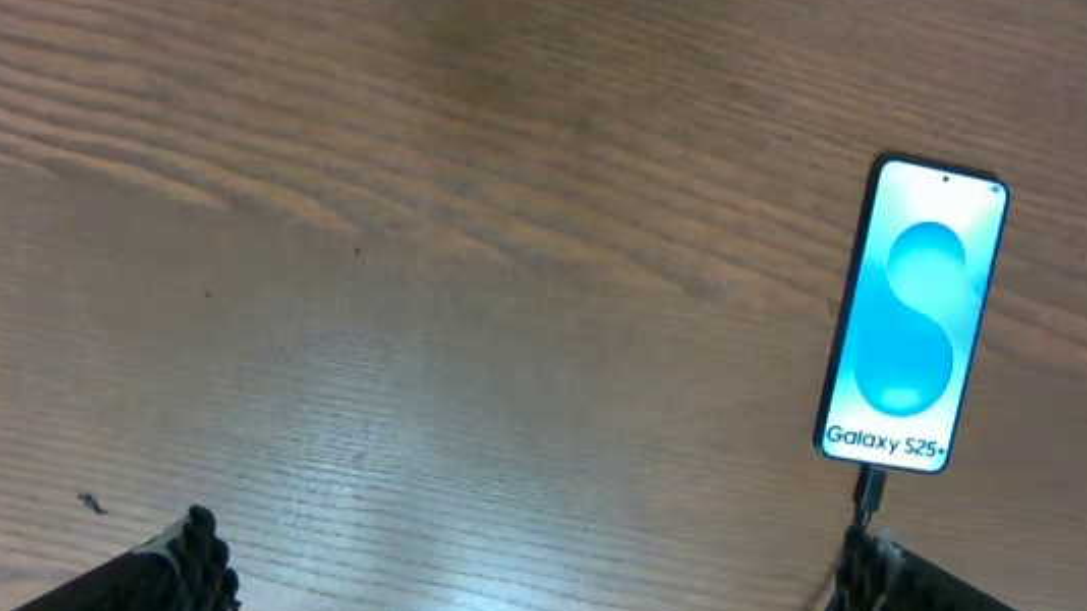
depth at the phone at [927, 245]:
34 cm
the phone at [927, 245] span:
16 cm
